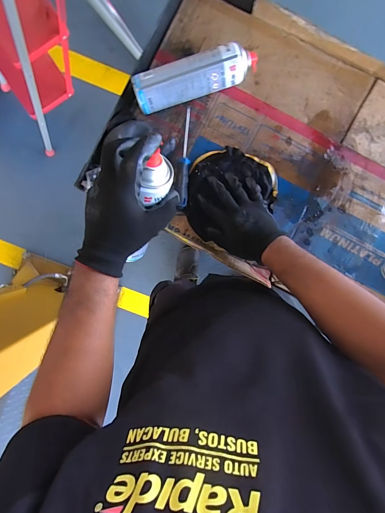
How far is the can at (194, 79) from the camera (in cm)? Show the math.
Opposite edges: (135, 97), (258, 57)
Real span ≈ 23.5 cm
Apparent span = √((258 − 135)² + (97 − 57)²) = 129 px
Focal length ≈ 280 px
Depth = focal length × real span / apparent span = 280 × 23.5 / 129 = 51.0 cm
